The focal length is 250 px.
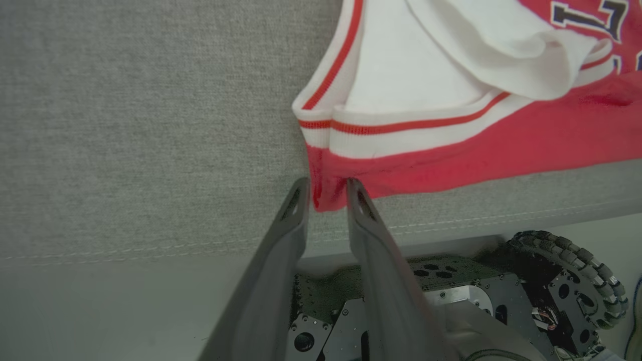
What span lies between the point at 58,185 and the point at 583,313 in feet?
2.264

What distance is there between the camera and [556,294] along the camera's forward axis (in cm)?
39.0

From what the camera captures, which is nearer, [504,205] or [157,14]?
[157,14]

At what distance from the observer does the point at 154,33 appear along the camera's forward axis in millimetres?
105

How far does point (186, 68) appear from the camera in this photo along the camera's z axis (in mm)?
109

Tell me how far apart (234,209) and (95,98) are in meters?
0.079

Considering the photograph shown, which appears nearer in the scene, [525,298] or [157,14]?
[157,14]

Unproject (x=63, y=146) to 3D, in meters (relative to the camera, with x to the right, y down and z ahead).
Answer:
(-0.115, -0.011, 0.105)

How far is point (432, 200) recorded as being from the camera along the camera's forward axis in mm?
156

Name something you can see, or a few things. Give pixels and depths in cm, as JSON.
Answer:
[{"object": "wheel", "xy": [585, 256], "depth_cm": 39.1}]

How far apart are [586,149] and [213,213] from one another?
0.772ft

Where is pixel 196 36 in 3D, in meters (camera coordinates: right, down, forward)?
(-0.055, -0.060, 0.108)

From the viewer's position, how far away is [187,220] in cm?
12.4

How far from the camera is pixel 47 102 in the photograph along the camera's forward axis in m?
0.101

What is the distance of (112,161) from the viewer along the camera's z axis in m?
0.109

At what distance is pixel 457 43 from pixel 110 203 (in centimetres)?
17.4

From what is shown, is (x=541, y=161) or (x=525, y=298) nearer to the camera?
(x=541, y=161)

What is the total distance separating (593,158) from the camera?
6.24 inches
